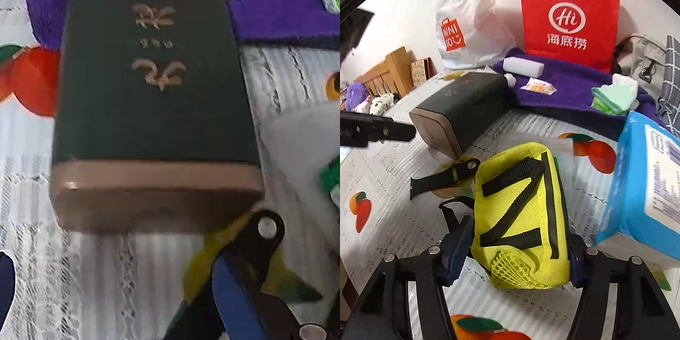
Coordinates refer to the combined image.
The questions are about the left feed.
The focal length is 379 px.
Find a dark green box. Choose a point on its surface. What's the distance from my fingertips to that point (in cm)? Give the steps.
Where the fingertips would meet: at (113, 260), depth ≈ 13.1 cm
Dark green box: at (151, 98), depth ≈ 13.9 cm
Forward = object depth − fingertip depth = 13.9 − 13.1 = 0.8 cm
Right of the fingertips ≈ 1.4 cm
Down from the fingertips ≈ -5.8 cm
Total distance = √(forward² + right² + down²) = √(0.8² + 1.4² + (-5.8)²) = 6.0 cm
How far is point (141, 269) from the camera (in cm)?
17.5
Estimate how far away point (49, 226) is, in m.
0.181
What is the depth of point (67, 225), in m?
0.168
